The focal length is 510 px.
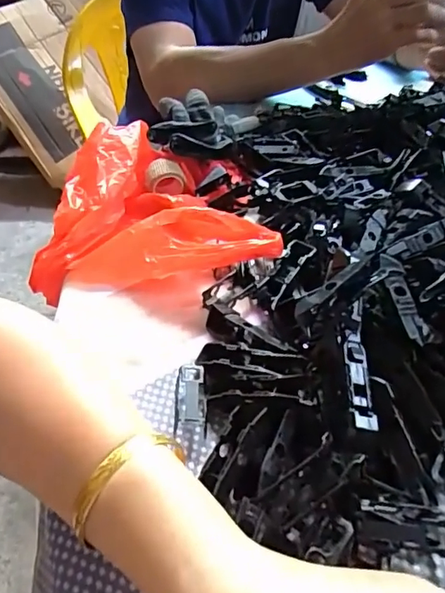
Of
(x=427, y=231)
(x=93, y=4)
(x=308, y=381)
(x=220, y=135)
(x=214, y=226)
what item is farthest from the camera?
(x=93, y=4)

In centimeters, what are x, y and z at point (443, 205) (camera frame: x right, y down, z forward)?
(16.6, -7.1, 39.8)

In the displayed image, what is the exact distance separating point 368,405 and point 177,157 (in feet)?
0.933

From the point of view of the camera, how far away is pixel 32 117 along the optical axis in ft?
6.334

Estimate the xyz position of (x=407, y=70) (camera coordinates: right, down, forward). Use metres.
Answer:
(0.278, -0.342, 0.761)

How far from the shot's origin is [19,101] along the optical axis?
6.433 feet

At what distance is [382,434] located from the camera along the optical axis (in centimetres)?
28.2

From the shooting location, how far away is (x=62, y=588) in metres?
0.246

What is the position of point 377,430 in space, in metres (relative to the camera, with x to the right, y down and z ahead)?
(0.079, 0.067, 0.283)

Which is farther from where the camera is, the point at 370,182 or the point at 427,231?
the point at 370,182

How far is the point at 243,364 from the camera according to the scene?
31.4cm

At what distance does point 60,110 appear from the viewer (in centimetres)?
185.3

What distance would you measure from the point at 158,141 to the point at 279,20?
0.654 m

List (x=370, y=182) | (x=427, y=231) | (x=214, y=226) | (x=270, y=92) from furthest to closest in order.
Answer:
(x=270, y=92) > (x=370, y=182) > (x=214, y=226) > (x=427, y=231)

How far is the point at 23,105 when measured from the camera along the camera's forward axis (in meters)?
1.938

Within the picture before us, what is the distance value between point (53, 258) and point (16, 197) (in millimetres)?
1851

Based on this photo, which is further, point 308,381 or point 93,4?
point 93,4

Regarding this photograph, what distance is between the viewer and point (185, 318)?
0.363 meters

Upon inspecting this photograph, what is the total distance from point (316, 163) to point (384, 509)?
0.319 metres

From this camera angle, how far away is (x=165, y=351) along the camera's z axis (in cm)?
34.2

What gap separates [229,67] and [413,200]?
38.1 cm

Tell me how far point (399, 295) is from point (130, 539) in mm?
207
